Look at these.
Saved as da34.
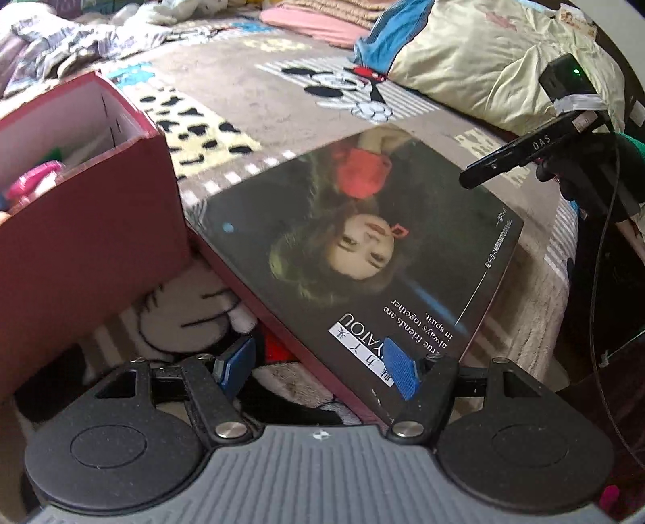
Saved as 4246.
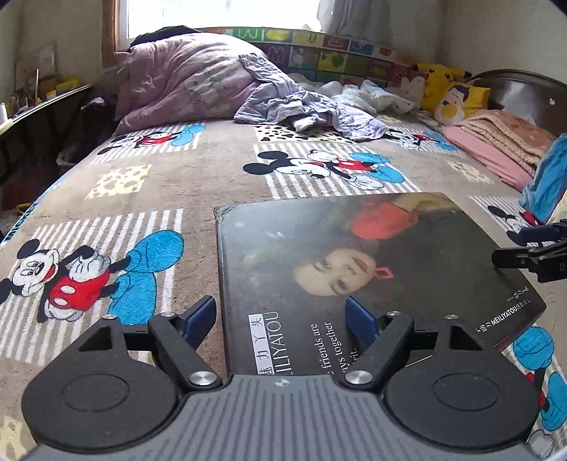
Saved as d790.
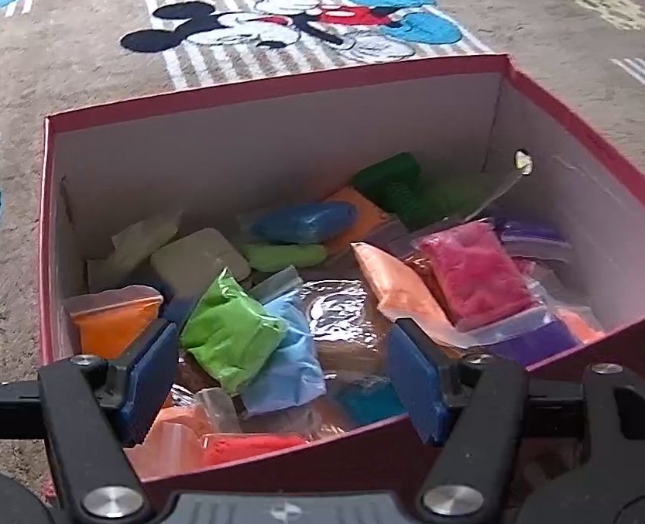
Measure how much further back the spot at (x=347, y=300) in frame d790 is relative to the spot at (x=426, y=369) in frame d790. 0.157 m
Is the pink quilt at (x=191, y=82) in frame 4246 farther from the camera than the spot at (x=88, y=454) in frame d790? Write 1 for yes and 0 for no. 1
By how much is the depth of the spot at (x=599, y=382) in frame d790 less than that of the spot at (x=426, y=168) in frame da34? 0.193 m
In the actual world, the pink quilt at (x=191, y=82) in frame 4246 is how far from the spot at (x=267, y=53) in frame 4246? 0.660 m
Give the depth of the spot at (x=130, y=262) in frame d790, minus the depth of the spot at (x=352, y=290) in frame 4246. 0.133 m
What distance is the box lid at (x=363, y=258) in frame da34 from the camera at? 0.198 m
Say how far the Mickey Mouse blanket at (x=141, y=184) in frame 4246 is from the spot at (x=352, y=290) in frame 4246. 0.492 m
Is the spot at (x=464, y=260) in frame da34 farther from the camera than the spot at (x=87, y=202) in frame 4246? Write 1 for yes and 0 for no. 0
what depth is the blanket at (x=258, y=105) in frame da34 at 0.364 m
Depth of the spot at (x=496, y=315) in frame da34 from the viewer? 0.233 m
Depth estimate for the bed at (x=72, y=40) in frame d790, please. 0.547 m
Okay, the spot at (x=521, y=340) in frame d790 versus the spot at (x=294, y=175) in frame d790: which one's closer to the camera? the spot at (x=521, y=340) in frame d790
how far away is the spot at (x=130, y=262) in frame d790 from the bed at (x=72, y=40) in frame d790 0.380 m
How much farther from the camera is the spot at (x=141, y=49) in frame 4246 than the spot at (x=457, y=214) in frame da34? 0.531 m
